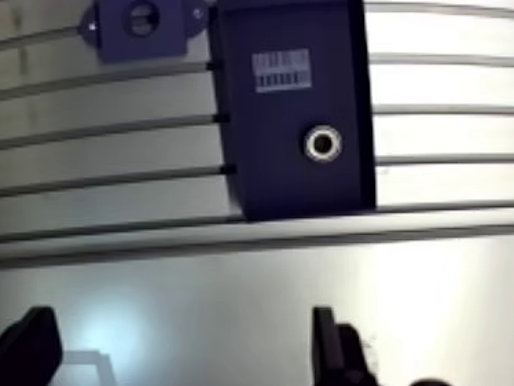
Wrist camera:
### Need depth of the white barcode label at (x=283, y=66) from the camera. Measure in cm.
About 45.3 cm from the camera.

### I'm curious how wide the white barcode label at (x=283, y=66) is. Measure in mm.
My estimate is 50 mm.

